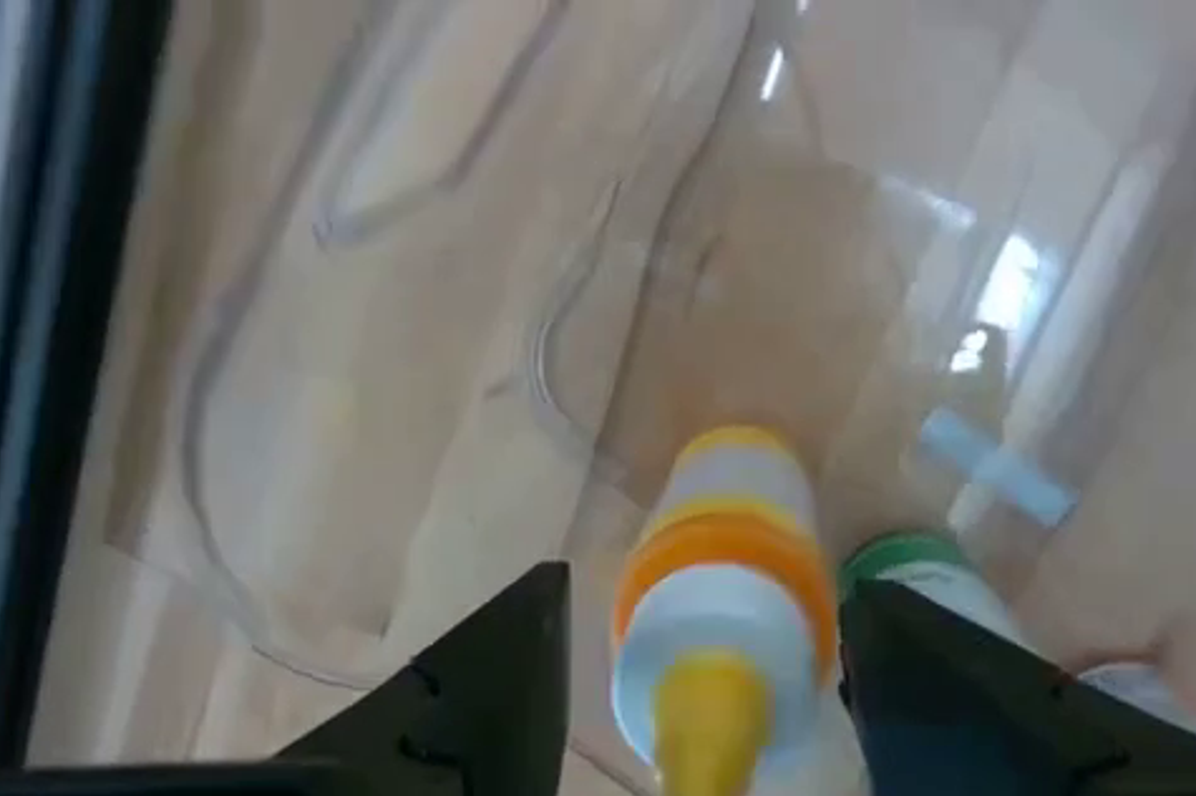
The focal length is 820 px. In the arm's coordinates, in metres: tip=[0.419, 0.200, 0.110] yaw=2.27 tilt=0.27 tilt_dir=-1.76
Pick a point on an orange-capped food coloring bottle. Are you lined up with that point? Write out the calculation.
Orange-capped food coloring bottle: pixel (716, 618)
Where the gripper would land: (717, 604)
Offset right in the image ~ 0.000 m
Offset up in the image ~ 0.000 m
Image right, in the arm's axes = (cos(yaw), sin(yaw)) = (cos(2.27), sin(2.27)) = (-0.644, 0.765)
Image up, in the arm's axes = (-sin(yaw), cos(yaw)) = (-0.765, -0.644)
Move = offset right * image right + offset up * image up = 0.000 * (-0.644, 0.765) + 0.000 * (-0.765, -0.644) = (0.000, 0.000) m
Goal = tip + move = (0.419, 0.200) + (0.000, 0.000) = (0.419, 0.200) m
Length of the move = sqrt(0.000**2 + 0.000**2) = 0.000 m
Lined up (within 0.02 m)? 0.000 < 0.02, so yes
